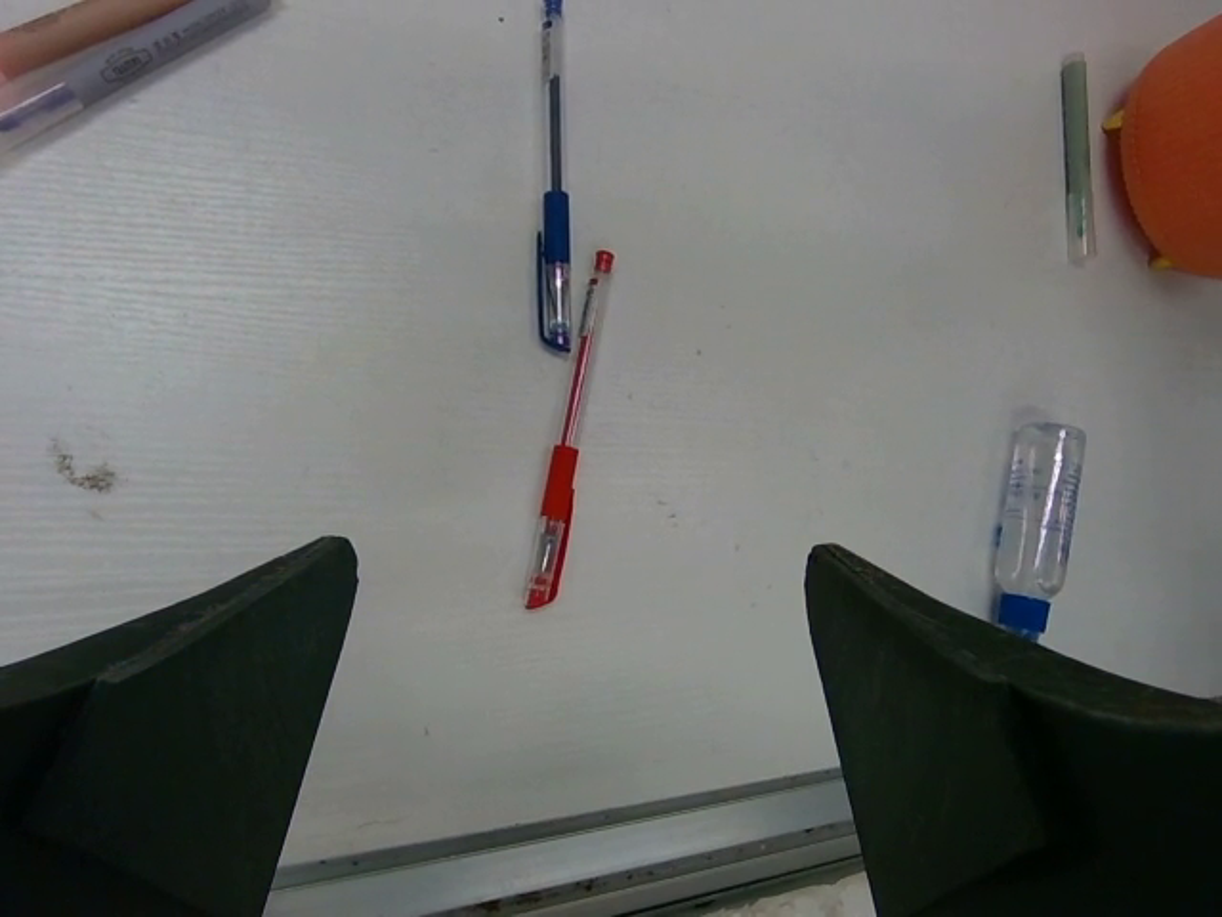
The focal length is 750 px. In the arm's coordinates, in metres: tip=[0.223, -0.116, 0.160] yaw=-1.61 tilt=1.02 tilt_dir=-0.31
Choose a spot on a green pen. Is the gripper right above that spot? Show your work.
Green pen: pixel (1075, 113)
Spot straight below the gripper: (435, 541)
Offset right in the picture ~ 0.353 m
Offset up in the picture ~ 0.243 m
Picture right, in the arm's axes = (cos(yaw), sin(yaw)) = (cos(-1.61), sin(-1.61)) = (-0.039, -0.999)
Picture up, in the arm's axes = (-sin(yaw), cos(yaw)) = (0.999, -0.039)
Move = offset right * picture right + offset up * picture up = 0.353 * (-0.039, -0.999) + 0.243 * (0.999, -0.039) = (0.229, -0.362) m
New position = tip + move = (0.223, -0.116) + (0.229, -0.362) = (0.452, -0.478) m
Distance to move = sqrt(0.229**2 + (-0.362)**2) = 0.428 m
Lined up (within 0.02 m)? 0.428 >= 0.02, so no
